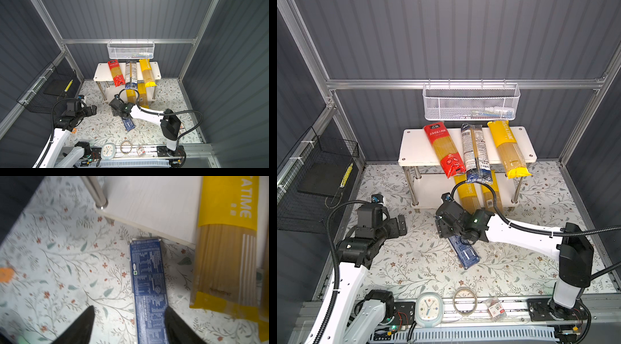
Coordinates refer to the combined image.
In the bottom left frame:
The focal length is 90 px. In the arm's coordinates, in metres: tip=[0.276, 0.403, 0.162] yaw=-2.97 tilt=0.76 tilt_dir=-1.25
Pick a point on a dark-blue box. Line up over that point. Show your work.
Dark-blue box: at (149, 277)
Going straight down, the gripper lands at: (136, 298)
Offset right in the image ≈ 0.031 m
Offset up in the image ≈ 0.040 m
Image right, in the arm's axes = (cos(yaw), sin(yaw)) = (cos(-2.97), sin(-2.97)) = (-0.985, -0.171)
Image up, in the arm's axes = (-sin(yaw), cos(yaw)) = (0.171, -0.985)
Move = offset right · image right + offset up · image up = 0.031 · (-0.985, -0.171) + 0.040 · (0.171, -0.985) = (-0.024, -0.045) m
New position = tip + move = (0.276, 0.403) + (-0.024, -0.045) = (0.252, 0.358) m
Distance to move = √((-0.024)² + (-0.045)²) = 0.051 m
Lined up before the move (within 0.02 m)? 0.051 ≥ 0.02, so no
